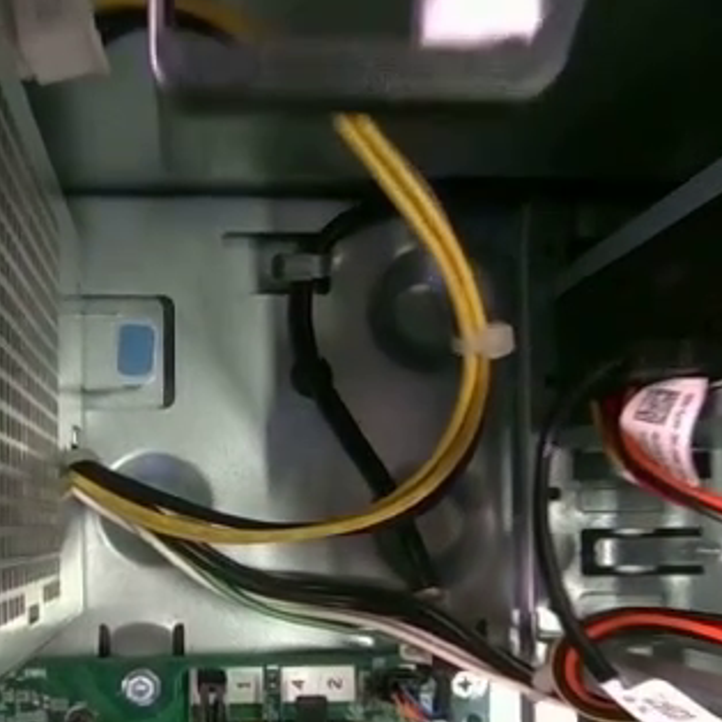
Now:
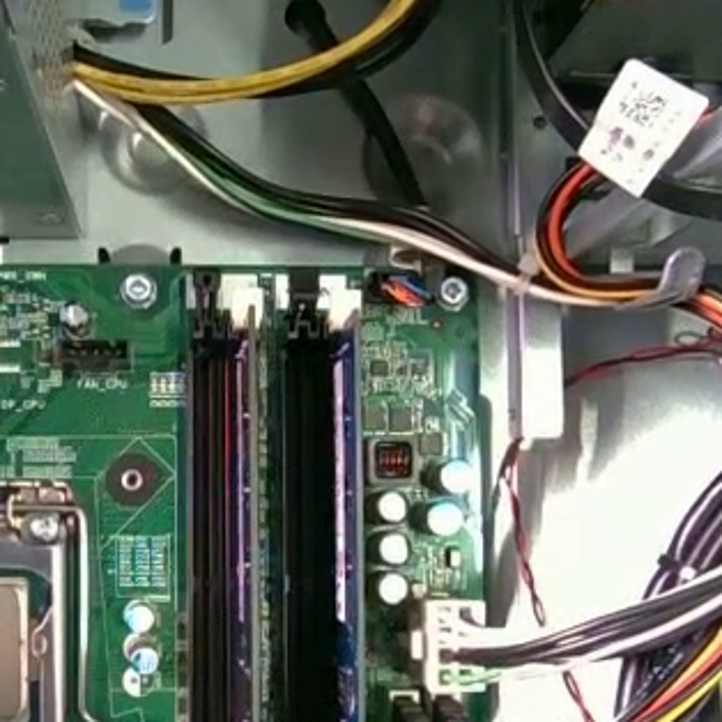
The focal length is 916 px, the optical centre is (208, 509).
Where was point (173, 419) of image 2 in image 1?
out of view
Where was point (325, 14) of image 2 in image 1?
[331, 374]
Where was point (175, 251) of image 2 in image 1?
[179, 630]
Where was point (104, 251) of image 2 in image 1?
[105, 630]
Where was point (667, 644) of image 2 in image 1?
out of view
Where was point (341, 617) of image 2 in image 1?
out of view
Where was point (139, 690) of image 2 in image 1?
out of view
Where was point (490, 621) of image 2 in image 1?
out of view
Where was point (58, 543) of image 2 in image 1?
out of view
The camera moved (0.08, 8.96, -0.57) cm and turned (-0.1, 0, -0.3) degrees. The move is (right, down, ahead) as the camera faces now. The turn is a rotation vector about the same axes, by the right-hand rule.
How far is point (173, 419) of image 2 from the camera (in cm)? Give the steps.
Same point in image 1: out of view, so can't triangulate
Depth by eye ~ 21.0 cm
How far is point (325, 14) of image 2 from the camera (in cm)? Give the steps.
Same point in image 1: (331, 374)
Lens distortion: small
Without the rotation = (331, 374) rotated by (0.1, 0, 0.3) degrees = (332, 373)
Shift in y = 373 - 14 = 359 px
Pixels from centre = 373 - 509 = -136 px
Depth = (focal length * move down - pixels from centre * move ahead) / shift = (916 * 8.96 - (-136) * (-0.57)) / 359 = (8207.36 - 77.52) / 359 = 8129.84 / 359 = 22.6 cm
